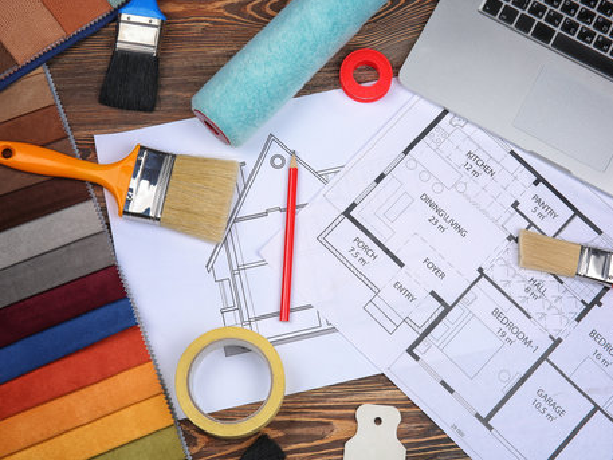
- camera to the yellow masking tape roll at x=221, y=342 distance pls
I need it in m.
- 0.816 meters.
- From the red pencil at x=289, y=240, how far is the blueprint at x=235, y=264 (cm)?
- 5.9 centimeters.
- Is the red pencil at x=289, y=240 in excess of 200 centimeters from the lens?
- No.
